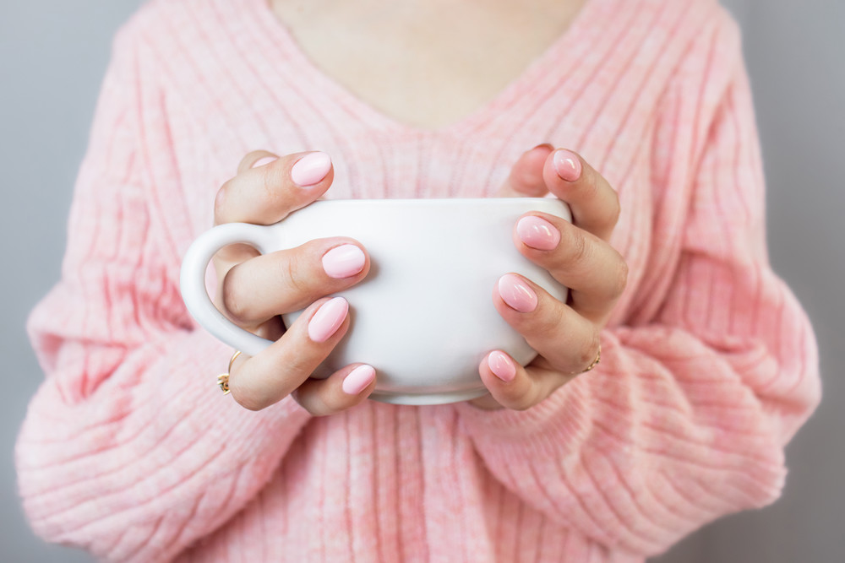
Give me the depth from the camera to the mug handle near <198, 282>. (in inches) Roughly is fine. 12 inches.
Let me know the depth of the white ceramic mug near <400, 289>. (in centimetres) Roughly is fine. 31 centimetres.
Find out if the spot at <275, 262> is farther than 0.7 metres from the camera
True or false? False.
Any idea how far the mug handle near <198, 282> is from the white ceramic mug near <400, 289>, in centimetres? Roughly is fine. 8 centimetres.
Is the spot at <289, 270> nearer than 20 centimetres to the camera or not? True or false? False.
